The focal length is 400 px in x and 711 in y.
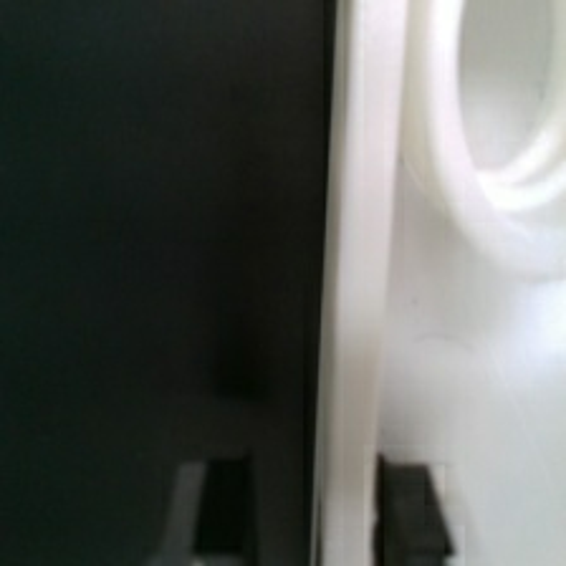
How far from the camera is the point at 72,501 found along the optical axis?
0.302ft

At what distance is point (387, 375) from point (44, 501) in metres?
0.08

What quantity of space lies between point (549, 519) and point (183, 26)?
99 mm

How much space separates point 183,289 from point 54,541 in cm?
4.8

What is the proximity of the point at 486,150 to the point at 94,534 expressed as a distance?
96 mm

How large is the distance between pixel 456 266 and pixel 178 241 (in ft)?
0.19

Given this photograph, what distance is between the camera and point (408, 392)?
87 millimetres

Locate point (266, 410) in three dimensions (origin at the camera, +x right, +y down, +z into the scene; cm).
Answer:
(-0.4, 1.6, 8.7)

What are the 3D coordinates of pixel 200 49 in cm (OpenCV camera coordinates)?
(-1.6, -2.4, 7.6)

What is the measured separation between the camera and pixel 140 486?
0.298 ft

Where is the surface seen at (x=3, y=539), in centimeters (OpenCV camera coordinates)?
(-6.7, 3.5, 9.4)

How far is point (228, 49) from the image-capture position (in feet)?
0.25

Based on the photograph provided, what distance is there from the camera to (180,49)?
0.249ft

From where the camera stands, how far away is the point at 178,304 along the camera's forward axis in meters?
0.08

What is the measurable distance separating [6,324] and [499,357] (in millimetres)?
105

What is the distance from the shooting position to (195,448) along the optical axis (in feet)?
0.29

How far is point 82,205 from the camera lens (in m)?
0.08

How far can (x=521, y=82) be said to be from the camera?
0.07m
